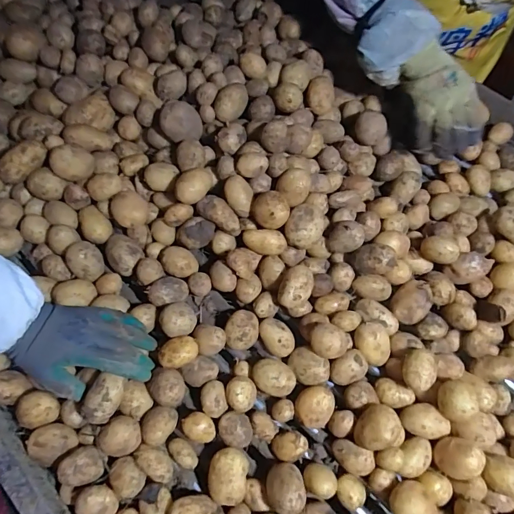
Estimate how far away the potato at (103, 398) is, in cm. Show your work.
Endpoints: (115, 375), (91, 423)
Actual span ≈ 6.7 cm
Apparent span = √((115 − 91)² + (423 − 375)²) = 54 px
Focal length ≈ 380 px
Depth = focal length × actual span / apparent span = 380 × 6.7 / 54 = 47.1 cm
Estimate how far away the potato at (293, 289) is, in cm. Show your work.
Endpoints: (295, 265), (295, 308)
Actual span ≈ 6.1 cm
Apparent span = 308 − 265 = 43 px
Depth = focal length × actual span / apparent span = 380 × 6.1 / 43 = 53.9 cm
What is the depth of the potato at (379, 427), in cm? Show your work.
Endpoints: (353, 431), (404, 431)
Actual span ≈ 6.2 cm
Apparent span = 404 − 353 = 51 px
Depth = focal length × actual span / apparent span = 380 × 6.2 / 51 = 46.2 cm
